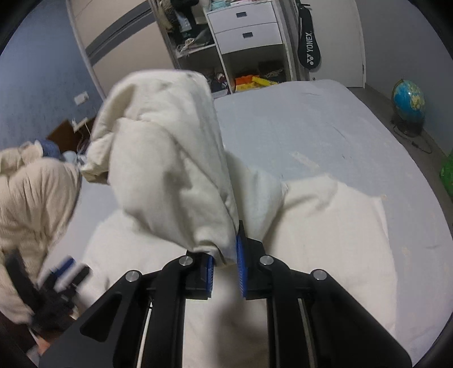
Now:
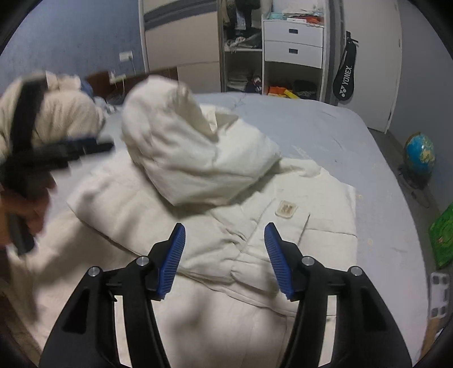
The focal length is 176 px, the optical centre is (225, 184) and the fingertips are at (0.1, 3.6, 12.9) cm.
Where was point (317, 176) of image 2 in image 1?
[334, 198]
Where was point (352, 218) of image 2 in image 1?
[387, 248]
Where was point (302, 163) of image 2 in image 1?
[313, 186]
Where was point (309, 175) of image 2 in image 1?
[326, 202]
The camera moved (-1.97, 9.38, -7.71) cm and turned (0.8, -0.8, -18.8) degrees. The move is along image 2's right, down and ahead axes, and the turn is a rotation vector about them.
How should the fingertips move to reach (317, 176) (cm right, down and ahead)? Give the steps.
In image 1: (334, 198)
Lens distortion: too large to triangulate
Depth by eye ≈ 28.9 cm
Right of the camera ≈ 16.8 cm
Down from the camera ≈ -1.6 cm
Offset = (right, down, depth) - fingertips = (16.8, -1.6, 28.9) - (0.1, 3.6, 12.9) = (16.7, -5.2, 16.0) cm
Between the fingers? no
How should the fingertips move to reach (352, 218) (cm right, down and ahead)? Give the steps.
In image 1: (387, 248)
Lens distortion: too large to triangulate
Depth by eye ≈ 20.3 cm
Right of the camera ≈ 18.4 cm
Down from the camera ≈ 4.9 cm
Offset = (right, down, depth) - fingertips = (18.4, 4.9, 20.3) - (0.1, 3.6, 12.9) = (18.3, 1.3, 7.4) cm
Between the fingers? no
